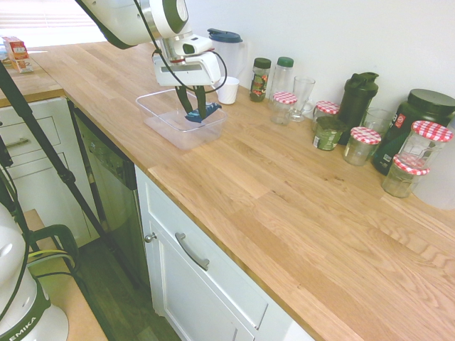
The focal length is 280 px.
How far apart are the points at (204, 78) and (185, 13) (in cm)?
15.0
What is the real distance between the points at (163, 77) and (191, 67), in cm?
11.0
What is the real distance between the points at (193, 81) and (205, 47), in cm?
9.4
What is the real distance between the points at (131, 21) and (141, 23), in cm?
2.0
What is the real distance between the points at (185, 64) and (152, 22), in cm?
15.7
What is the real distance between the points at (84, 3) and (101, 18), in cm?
4.5
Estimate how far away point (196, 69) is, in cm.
69.3
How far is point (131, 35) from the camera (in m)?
0.578
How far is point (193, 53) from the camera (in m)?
0.654
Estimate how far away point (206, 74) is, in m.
0.685
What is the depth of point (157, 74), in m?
0.773
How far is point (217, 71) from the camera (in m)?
0.691
